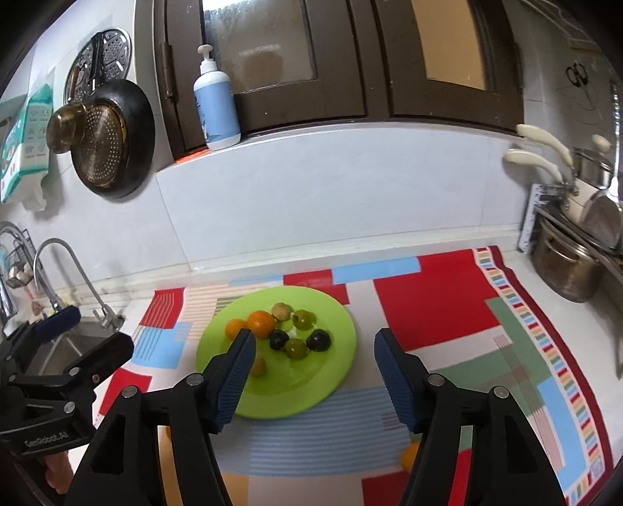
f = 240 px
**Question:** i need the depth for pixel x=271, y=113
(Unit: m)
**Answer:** 0.341 m.

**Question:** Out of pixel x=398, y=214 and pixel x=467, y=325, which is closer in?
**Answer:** Pixel x=467, y=325.

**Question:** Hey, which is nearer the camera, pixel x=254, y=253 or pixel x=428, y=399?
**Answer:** Pixel x=428, y=399.

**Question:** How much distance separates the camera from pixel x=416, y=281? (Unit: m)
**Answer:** 0.378 m.

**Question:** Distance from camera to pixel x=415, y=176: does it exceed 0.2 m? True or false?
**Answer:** True.

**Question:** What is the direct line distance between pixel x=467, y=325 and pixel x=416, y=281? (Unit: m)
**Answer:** 0.119 m.

